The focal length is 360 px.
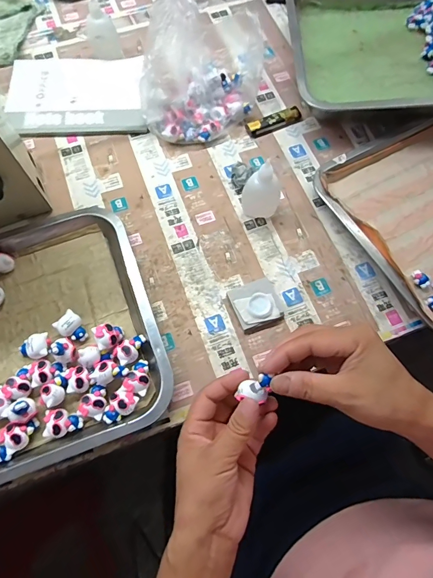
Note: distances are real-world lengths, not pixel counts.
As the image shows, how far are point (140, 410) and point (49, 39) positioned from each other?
0.571 meters

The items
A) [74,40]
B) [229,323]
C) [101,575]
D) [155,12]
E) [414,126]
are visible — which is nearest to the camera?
[229,323]

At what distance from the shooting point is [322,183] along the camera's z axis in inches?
17.85

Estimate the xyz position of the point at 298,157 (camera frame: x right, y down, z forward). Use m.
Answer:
(0.110, -0.178, 0.494)

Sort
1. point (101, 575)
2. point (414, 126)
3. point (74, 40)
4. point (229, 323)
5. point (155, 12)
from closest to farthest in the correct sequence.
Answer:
point (229, 323), point (155, 12), point (414, 126), point (74, 40), point (101, 575)

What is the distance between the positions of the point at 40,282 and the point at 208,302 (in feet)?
0.642

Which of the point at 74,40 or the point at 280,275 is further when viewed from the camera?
the point at 74,40

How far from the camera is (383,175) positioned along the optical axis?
477 mm

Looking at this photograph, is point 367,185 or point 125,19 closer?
point 367,185

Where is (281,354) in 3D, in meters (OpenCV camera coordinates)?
(0.052, 0.052, 0.290)

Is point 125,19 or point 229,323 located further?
point 125,19

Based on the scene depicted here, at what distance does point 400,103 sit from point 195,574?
533 mm

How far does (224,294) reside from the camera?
1.377 ft

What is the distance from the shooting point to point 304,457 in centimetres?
44.7

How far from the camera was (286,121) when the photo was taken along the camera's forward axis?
50.7 centimetres

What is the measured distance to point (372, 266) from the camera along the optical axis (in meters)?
0.436

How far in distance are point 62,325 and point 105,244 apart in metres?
0.109

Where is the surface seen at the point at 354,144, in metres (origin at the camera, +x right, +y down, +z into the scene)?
(0.189, -0.199, 0.501)

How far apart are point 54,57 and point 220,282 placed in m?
0.439

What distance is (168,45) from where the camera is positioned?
0.447 meters

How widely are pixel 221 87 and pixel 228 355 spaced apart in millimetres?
366

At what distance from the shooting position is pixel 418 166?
475 millimetres

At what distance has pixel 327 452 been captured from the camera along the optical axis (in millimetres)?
442
